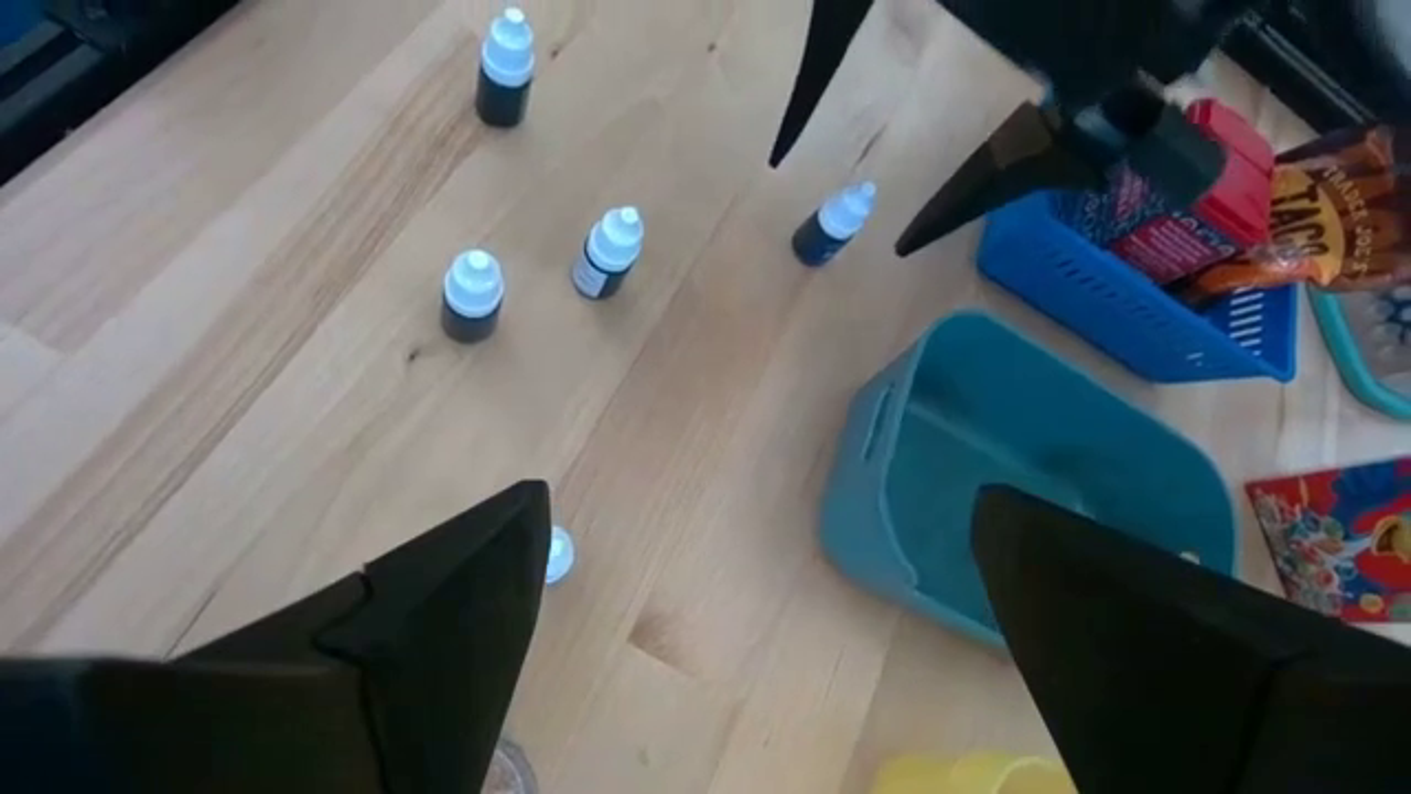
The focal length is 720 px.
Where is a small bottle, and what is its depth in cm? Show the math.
Location: (830, 228)
Edges: (799, 259), (872, 185)
Size in the image = sqrt((872 - 799)^2 + (259 - 185)^2) = 104 px
Physical size ≈ 4.5 cm
Depth = focal length * physical size / size in the image = 720 * 4.5 / 104 = 31.2 cm
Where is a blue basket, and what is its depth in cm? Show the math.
Location: (1178, 345)
Edges: (982, 242), (1295, 361)
Size in the image = sqrt((1295 - 982)^2 + (361 - 242)^2) = 335 px
Physical size ≈ 15.0 cm
Depth = focal length * physical size / size in the image = 720 * 15.0 / 335 = 32.2 cm
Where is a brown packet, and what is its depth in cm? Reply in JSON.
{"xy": [1339, 230], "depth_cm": 31.6}
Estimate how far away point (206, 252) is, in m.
0.229
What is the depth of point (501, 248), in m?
0.266
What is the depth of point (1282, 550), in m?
0.363
